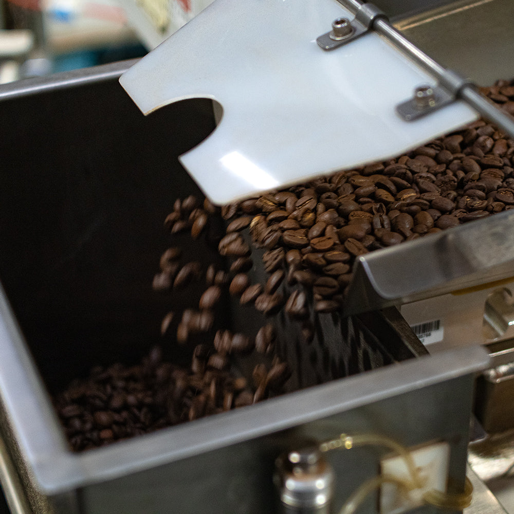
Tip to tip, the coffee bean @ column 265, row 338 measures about 14mm.
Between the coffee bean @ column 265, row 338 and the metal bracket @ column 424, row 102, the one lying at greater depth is the coffee bean.
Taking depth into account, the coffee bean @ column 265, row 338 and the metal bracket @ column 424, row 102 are 149mm apart.
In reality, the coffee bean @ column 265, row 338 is 9mm wide.
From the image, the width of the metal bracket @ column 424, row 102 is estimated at 10mm.
